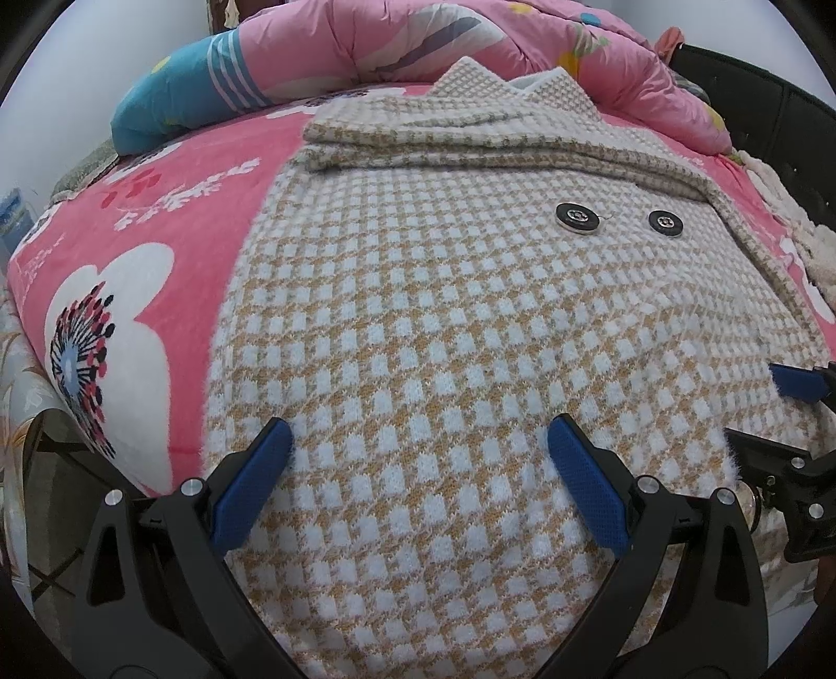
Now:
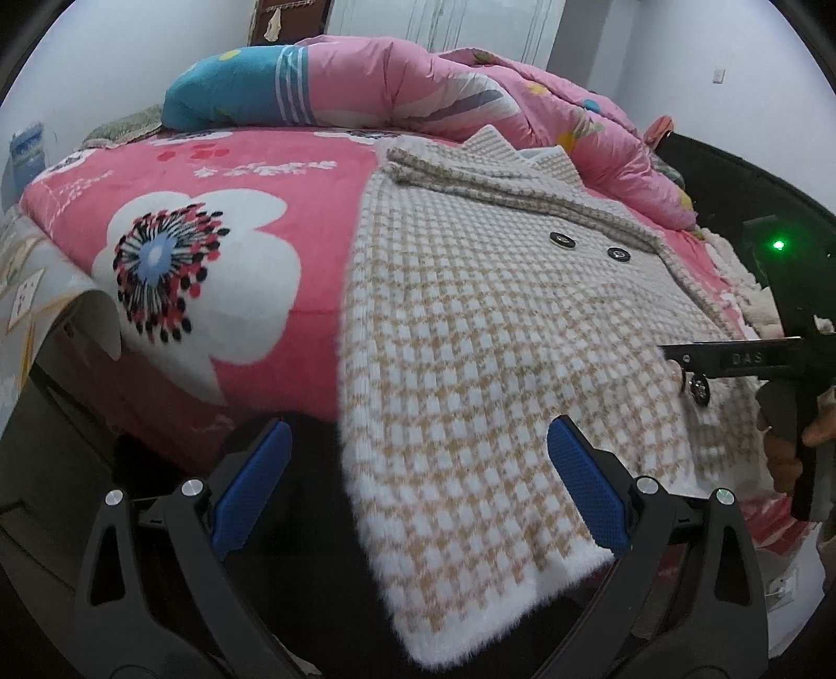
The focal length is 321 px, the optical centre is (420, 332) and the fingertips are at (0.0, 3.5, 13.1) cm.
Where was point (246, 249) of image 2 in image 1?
[126, 354]
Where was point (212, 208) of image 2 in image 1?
[107, 290]
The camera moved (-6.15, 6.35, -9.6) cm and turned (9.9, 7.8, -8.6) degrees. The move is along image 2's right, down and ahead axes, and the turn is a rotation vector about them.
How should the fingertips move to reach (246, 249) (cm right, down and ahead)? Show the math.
Same point in image 1: (126, 354)
Lens distortion: too large to triangulate
Depth by eye ≈ 19.2 cm
Right of the camera ≈ -11.9 cm
Down from the camera ≈ -5.7 cm
From the fingertips = (right, down, depth) - fingertips = (-11.9, -5.7, 19.2) - (0.0, 3.5, 13.1) = (-11.9, -9.2, 6.1) cm
Between the fingers? no
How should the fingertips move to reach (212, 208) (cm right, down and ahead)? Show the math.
Same point in image 1: (107, 290)
Lens distortion: too large to triangulate
Depth by eye ≈ 21.8 cm
Right of the camera ≈ -17.8 cm
Down from the camera ≈ -10.6 cm
From the fingertips = (right, down, depth) - fingertips = (-17.8, -10.6, 21.8) - (0.0, 3.5, 13.1) = (-17.8, -14.1, 8.7) cm
Between the fingers? no
